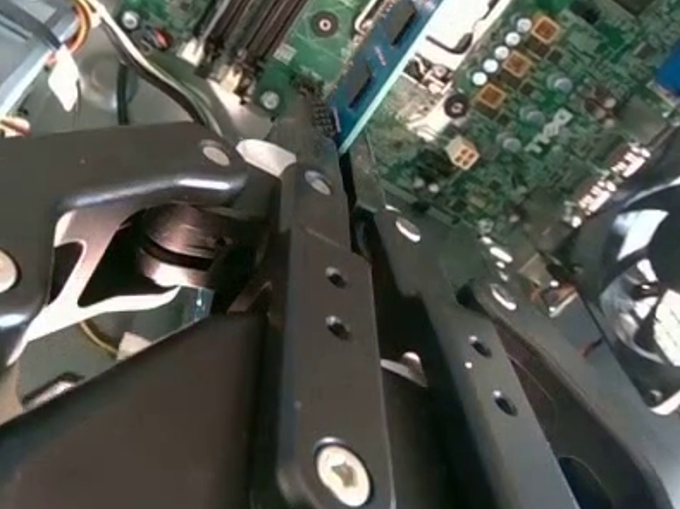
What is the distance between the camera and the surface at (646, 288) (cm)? 27.2 centimeters
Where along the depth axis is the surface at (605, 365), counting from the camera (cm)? 29.6 centimeters
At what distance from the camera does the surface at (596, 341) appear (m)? 0.307 meters
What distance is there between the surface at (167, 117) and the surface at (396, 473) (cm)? 27.3 centimeters
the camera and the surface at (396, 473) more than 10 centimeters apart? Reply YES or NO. NO
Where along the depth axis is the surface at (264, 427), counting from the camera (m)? 0.073 meters
